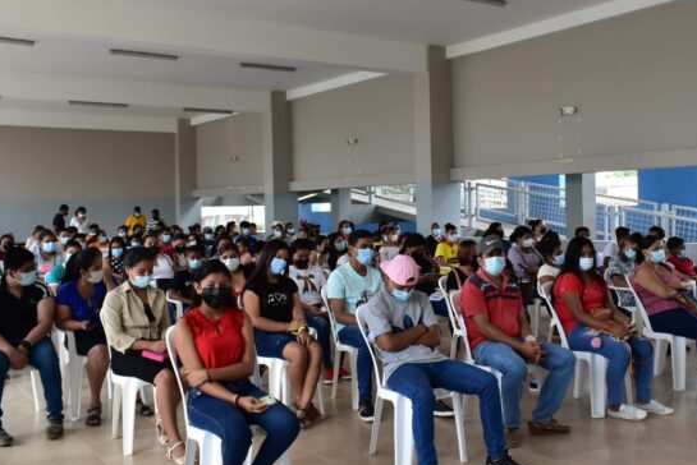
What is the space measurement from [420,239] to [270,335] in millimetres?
2581

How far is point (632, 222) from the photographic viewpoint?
38.2 feet

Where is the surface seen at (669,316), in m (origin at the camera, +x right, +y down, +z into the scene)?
(2.22, 0.58, 5.02)

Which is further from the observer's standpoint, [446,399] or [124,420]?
[446,399]

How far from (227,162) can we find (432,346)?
14.3 metres

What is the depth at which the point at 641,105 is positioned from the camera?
29.1 feet

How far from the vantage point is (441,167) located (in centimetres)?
1156

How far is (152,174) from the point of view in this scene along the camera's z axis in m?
18.7

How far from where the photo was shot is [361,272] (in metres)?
5.14

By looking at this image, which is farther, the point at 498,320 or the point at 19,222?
the point at 19,222

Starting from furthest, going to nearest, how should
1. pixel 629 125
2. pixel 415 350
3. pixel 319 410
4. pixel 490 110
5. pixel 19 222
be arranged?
pixel 19 222, pixel 490 110, pixel 629 125, pixel 319 410, pixel 415 350

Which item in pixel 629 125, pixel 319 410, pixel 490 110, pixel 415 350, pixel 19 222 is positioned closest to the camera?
pixel 415 350

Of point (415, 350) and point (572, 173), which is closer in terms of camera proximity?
point (415, 350)

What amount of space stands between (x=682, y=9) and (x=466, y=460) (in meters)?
6.71

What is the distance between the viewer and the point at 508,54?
10.6m

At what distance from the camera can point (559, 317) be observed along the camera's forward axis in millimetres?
4693

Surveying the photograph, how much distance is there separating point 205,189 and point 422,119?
8.43 meters

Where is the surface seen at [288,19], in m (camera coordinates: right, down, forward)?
(-0.80, -2.87, 9.93)

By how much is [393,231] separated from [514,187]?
4.73 meters

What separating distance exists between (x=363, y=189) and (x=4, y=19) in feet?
34.1

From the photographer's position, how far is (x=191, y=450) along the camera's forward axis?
3331 mm

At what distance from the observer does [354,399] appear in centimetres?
499

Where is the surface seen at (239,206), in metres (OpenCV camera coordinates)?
(-3.11, -0.76, 21.43)
